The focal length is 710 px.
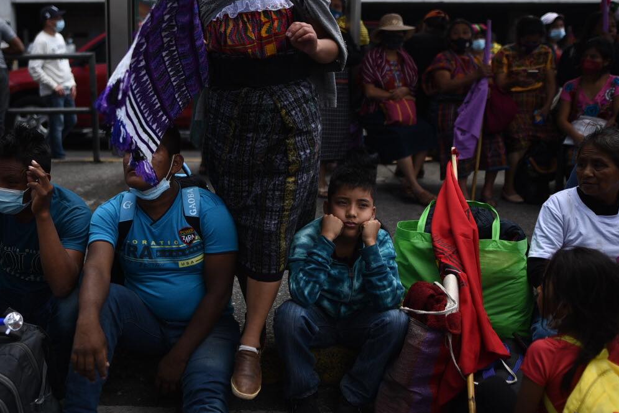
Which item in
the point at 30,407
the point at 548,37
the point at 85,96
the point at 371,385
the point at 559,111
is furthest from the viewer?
the point at 85,96

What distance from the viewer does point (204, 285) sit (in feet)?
9.49

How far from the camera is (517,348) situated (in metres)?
3.11

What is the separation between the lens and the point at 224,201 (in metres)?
2.97

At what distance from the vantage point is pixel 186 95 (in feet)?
9.36

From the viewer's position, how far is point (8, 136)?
267cm

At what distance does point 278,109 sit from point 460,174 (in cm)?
339

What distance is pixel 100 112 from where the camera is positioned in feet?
8.74

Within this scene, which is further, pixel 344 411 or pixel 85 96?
pixel 85 96

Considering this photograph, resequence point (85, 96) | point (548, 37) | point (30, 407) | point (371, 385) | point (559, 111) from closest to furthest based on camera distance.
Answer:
point (30, 407)
point (371, 385)
point (559, 111)
point (548, 37)
point (85, 96)

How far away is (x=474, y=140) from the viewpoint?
5847mm

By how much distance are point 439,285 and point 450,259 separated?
0.42 feet

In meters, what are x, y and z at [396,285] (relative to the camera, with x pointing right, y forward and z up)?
(0.34, 2.89, -0.31)

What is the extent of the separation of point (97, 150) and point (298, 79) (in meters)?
4.96

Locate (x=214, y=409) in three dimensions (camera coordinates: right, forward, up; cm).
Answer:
(-36, 264, -75)

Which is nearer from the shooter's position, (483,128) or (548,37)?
(483,128)

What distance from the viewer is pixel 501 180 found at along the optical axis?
7.34 metres

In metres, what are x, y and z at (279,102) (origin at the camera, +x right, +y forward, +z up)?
(-0.12, 2.78, 0.41)

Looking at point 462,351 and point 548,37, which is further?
point 548,37

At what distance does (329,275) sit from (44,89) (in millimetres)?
6345

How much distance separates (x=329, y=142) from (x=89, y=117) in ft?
14.7

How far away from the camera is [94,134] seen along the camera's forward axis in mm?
7226

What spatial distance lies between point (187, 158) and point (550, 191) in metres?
4.01
